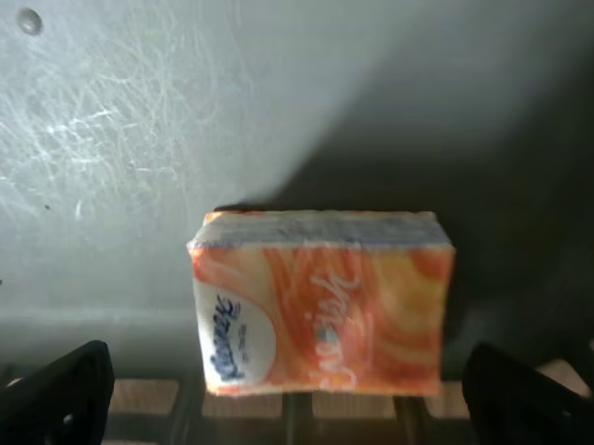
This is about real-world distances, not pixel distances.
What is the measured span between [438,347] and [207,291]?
0.070 m

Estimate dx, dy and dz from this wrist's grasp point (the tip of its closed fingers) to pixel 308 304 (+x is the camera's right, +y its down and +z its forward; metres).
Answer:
(0.007, -0.010, 0.019)

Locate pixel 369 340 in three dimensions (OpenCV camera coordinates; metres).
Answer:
(0.021, 0.035, 0.119)

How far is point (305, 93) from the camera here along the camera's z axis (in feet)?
0.378

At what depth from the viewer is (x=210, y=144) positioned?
12.2 centimetres

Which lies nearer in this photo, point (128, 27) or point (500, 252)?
point (128, 27)

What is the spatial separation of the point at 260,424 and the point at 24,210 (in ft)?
0.349

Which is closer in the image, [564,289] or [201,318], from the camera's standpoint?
[201,318]

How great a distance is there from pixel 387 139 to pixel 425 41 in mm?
28

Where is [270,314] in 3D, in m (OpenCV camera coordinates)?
(-0.008, 0.026, 0.115)

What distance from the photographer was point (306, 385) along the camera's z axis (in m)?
0.124

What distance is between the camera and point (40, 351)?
15.1cm

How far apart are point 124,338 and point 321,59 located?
0.397ft

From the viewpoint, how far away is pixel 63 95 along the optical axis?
11.8cm

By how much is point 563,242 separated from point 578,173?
0.023 m

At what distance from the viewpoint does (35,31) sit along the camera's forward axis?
0.364ft

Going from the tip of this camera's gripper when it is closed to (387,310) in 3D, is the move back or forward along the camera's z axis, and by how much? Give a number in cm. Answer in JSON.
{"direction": "forward", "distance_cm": 2.0}

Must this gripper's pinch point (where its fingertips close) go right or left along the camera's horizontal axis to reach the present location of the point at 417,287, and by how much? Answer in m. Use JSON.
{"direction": "right", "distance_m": 0.037}

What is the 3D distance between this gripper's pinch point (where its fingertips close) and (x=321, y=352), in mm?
27

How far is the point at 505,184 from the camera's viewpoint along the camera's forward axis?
12.4 cm

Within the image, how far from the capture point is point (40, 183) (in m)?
0.129

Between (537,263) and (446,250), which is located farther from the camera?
(537,263)

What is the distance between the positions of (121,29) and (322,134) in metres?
0.063

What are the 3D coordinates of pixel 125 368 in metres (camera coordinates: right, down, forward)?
(-0.063, 0.054, 0.144)

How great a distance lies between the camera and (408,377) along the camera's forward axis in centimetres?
12.2
